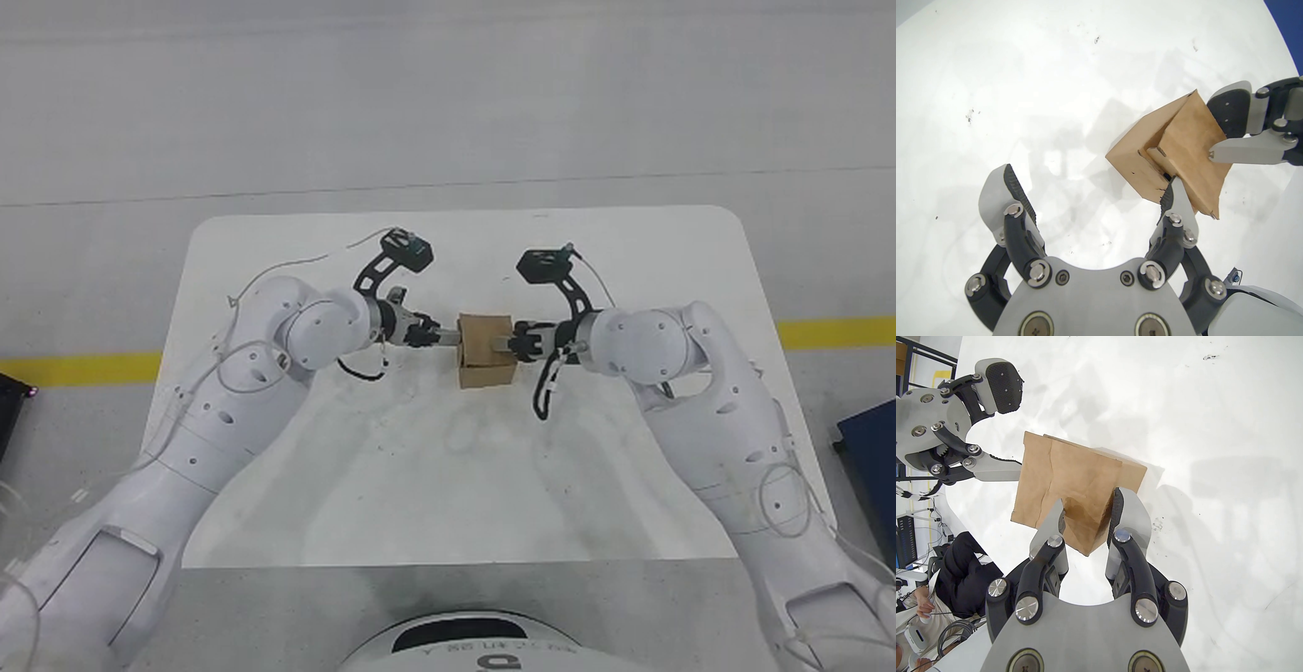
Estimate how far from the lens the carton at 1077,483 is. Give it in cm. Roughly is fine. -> 12
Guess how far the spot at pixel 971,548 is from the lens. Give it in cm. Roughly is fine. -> 94
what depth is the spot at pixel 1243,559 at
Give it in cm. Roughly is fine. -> 14
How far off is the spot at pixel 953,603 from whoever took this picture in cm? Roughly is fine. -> 88
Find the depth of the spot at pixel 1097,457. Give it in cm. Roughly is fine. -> 11
